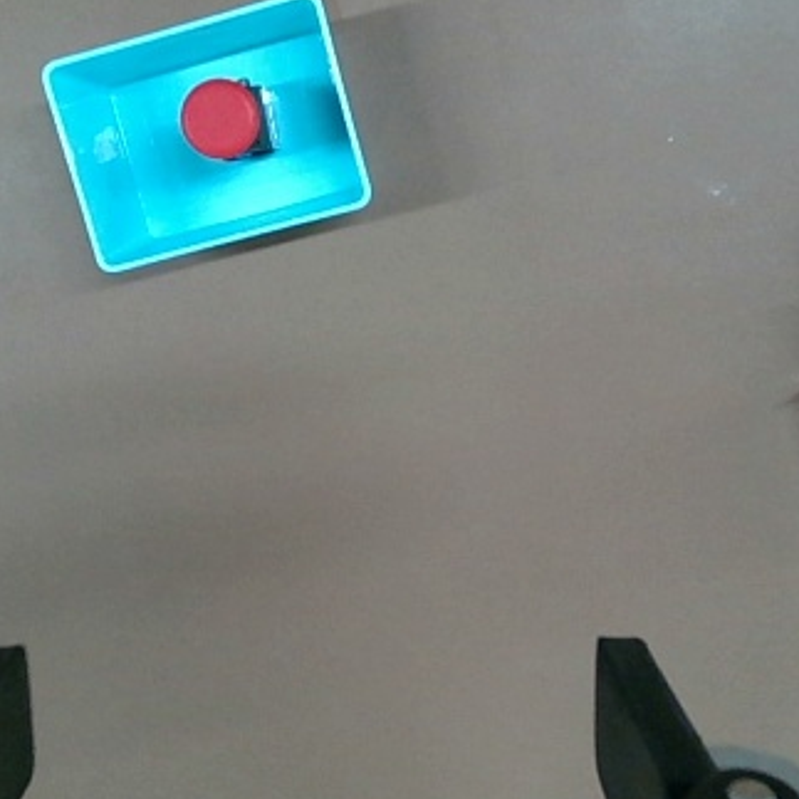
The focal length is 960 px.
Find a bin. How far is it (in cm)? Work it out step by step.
Pixel: (95, 169)
Opposite edges: (73, 173), (344, 95)
Size in pixels = √((344 − 73)² + (173 − 95)²) = 282 px
Actual size ≈ 15.3 cm
Depth = focal length × actual size ÷ size in pixels = 960 × 15.3 ÷ 282 = 52.1 cm
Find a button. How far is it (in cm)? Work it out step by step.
Pixel: (223, 117)
Opposite edges: (181, 118), (268, 118)
Size in pixels = 268 − 181 = 87 px
Actual size ≈ 4.2 cm
Depth = focal length × actual size ÷ size in pixels = 960 × 4.2 ÷ 87 = 46.3 cm
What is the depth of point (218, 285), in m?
0.56
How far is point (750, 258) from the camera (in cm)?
53.8
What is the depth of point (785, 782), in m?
0.11
